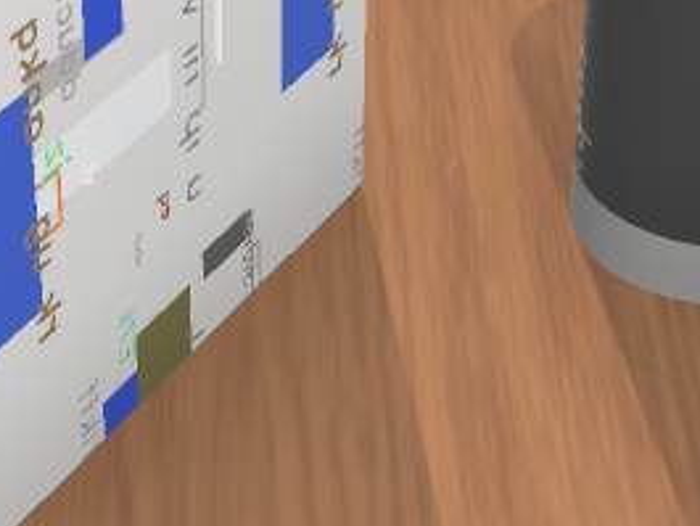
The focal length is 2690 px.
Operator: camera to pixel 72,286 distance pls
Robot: About 49.5 cm
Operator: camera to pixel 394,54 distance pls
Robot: About 63.7 cm
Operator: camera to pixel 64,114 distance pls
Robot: About 47.3 cm
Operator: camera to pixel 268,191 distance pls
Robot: About 55.4 cm
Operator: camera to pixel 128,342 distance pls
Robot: About 52.1 cm
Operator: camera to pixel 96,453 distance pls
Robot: About 52.3 cm
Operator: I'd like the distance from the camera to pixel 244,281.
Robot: About 55.8 cm
